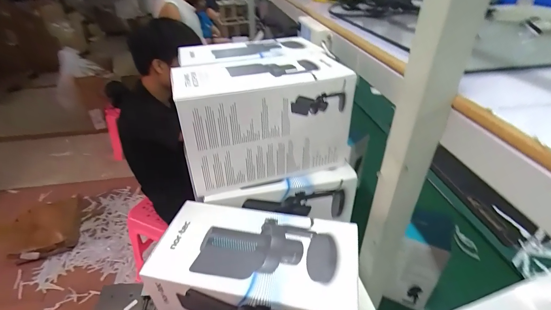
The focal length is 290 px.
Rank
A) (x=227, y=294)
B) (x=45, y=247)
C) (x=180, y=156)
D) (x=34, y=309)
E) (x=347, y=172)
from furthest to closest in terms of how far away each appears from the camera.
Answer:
(x=45, y=247), (x=34, y=309), (x=180, y=156), (x=347, y=172), (x=227, y=294)

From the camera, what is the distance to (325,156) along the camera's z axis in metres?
0.43

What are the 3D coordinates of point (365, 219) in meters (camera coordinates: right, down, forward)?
(0.133, 0.095, 0.430)

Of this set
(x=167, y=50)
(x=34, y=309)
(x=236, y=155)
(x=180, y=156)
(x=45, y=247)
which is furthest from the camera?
(x=45, y=247)

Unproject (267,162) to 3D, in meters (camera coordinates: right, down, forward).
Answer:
(-0.012, 0.010, 0.417)

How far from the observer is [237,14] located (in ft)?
7.53

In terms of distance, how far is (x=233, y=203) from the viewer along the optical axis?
410mm

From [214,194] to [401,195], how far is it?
0.824 ft

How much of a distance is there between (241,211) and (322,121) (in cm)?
16.5

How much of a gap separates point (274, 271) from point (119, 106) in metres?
2.33

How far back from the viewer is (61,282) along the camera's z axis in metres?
1.62

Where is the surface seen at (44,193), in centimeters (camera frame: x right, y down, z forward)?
(-184.7, 30.5, 233.0)

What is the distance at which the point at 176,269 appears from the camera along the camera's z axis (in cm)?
32.1

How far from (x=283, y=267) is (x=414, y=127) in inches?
8.14

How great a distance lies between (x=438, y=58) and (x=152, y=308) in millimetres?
791

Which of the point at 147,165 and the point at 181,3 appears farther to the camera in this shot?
the point at 181,3

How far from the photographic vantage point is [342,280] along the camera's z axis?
0.30 meters

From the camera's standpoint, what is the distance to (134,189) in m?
2.23

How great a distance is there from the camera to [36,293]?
156.8 centimetres

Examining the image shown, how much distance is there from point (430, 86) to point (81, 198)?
246.1 cm

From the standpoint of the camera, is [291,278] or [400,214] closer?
[291,278]

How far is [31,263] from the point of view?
67.28 inches

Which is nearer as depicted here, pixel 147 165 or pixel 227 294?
pixel 227 294
